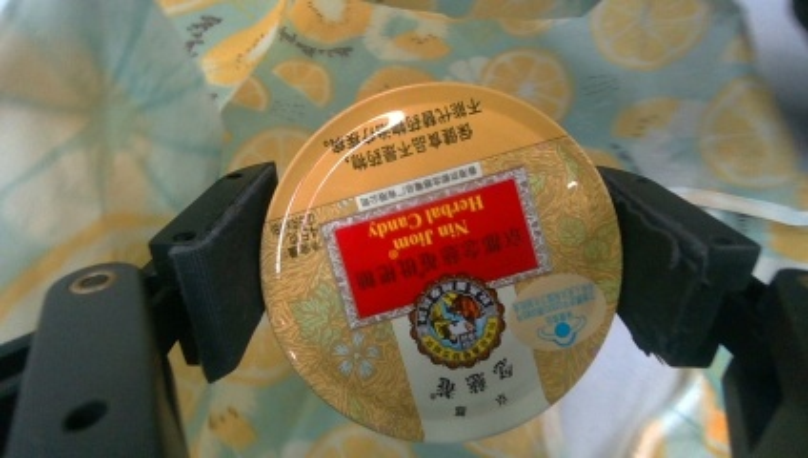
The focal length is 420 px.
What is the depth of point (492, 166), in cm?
7.2
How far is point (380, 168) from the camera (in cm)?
7.2
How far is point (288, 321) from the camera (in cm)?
7.3
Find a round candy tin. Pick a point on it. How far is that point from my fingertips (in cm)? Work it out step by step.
Where the fingertips would meet: at (422, 211), depth ~ 10.8 cm
Round candy tin: at (441, 256), depth ~ 7.3 cm
Ahead = object depth - fingertip depth = 7.3 - 10.8 = -3.5 cm
Right of the fingertips ~ 0.2 cm
Down from the fingertips ~ 0.9 cm
Straight-line distance = sqrt(ahead**2 + right**2 + down**2) = sqrt((-3.5)**2 + 0.2**2 + 0.9**2) = 3.6 cm
